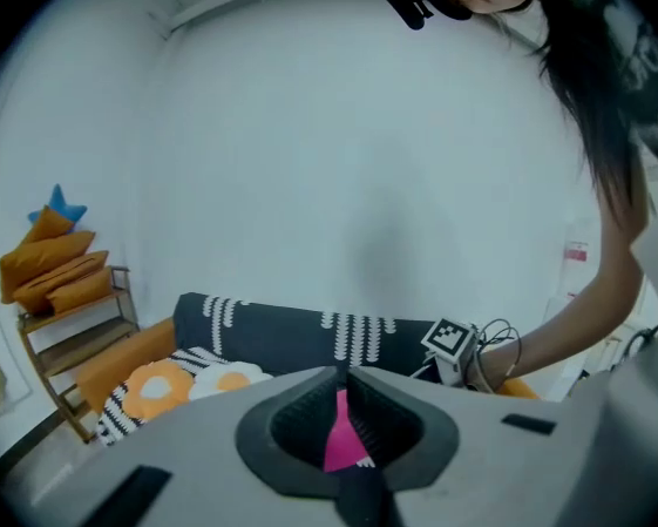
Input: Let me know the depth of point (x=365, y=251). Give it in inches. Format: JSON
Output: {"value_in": 28.5}
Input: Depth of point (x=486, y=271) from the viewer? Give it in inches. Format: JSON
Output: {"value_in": 26.0}
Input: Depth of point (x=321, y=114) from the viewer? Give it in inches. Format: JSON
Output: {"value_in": 26.1}
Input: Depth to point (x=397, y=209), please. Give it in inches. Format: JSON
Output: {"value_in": 27.1}
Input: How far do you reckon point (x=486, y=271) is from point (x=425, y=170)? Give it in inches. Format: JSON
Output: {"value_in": 21.3}
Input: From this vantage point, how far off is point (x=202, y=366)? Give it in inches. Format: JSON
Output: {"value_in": 25.8}
